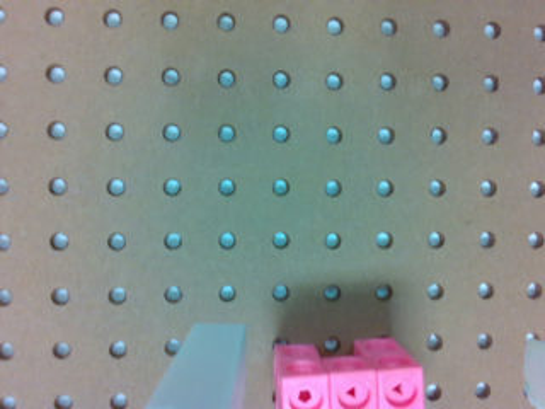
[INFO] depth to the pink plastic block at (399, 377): 21.7 cm
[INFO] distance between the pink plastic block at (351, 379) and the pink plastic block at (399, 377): 2.0 cm
